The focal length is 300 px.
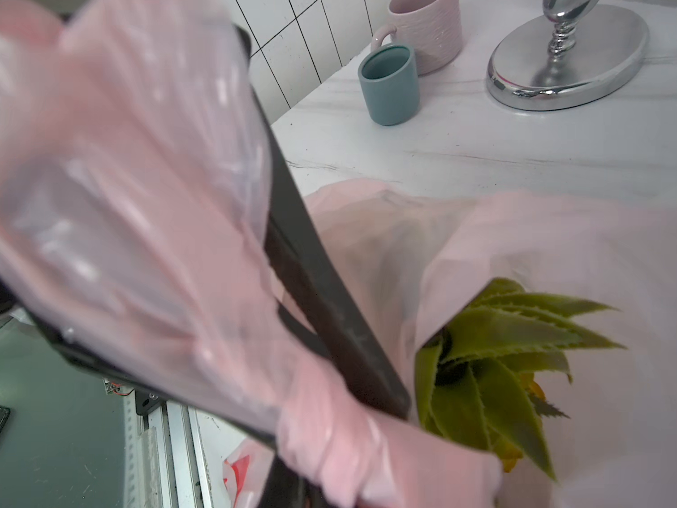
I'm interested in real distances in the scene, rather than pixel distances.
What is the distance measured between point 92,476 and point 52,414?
0.150 m

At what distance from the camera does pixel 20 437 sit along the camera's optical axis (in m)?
0.409

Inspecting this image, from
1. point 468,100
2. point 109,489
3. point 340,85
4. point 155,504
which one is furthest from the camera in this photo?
point 340,85

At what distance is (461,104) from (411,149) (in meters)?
0.090

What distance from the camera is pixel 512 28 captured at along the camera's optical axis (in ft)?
1.522

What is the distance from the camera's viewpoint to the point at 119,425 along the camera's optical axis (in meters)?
0.363

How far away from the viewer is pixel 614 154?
0.327 m

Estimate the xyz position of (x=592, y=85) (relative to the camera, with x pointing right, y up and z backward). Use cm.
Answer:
(26.7, 16.8, -35.3)

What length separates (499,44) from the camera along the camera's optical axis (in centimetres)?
42.4

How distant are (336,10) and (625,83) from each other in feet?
1.469

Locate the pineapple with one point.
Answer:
(488, 354)

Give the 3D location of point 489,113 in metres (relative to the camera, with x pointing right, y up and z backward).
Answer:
(0.187, 0.165, -0.403)

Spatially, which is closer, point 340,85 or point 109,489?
point 109,489

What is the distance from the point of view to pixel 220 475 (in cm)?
29.7

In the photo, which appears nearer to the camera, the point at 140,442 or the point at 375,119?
the point at 140,442

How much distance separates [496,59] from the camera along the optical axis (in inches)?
16.31

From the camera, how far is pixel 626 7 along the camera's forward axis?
38.1 centimetres

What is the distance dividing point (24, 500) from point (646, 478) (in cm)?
65.0
